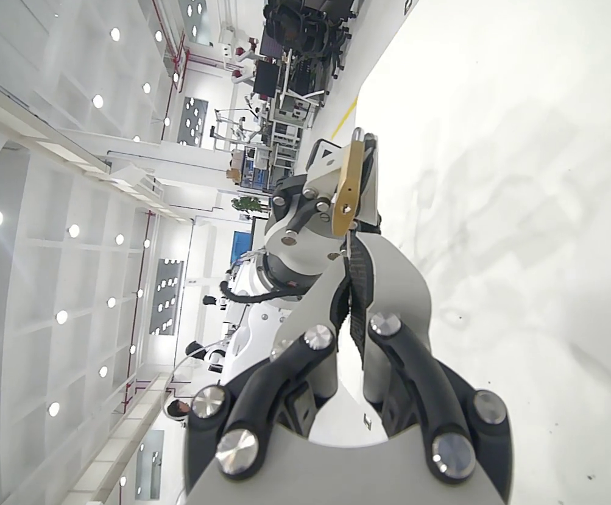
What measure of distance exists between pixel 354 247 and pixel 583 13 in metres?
0.200

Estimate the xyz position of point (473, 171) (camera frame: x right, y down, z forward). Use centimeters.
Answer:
(14.3, -6.9, 23.2)

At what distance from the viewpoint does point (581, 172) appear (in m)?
0.141

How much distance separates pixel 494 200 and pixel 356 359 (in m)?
0.344

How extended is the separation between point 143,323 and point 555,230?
6.862 meters

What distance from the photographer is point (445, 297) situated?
0.253 m

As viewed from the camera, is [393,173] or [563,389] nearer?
[563,389]

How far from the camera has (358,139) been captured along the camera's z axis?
165 millimetres

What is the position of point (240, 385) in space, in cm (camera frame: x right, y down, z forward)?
(-1.7, 3.6, 8.0)

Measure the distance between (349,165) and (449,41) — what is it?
0.806 ft

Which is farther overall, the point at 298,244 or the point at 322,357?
the point at 298,244

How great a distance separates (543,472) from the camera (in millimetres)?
143

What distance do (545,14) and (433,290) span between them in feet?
0.743

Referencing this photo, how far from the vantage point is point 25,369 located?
11.799 ft

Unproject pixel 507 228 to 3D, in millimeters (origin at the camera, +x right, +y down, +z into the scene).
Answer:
(144, -17, 191)

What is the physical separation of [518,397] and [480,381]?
0.112ft

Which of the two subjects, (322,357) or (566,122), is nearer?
(322,357)

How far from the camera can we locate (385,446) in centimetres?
5.8

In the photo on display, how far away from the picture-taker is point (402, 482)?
0.169 feet

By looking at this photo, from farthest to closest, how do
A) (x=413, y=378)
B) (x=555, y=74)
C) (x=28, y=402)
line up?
(x=28, y=402), (x=555, y=74), (x=413, y=378)

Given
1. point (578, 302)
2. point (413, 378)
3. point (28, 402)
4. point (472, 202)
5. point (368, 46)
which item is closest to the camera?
point (413, 378)

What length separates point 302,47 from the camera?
377.6 cm

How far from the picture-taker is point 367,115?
527 mm
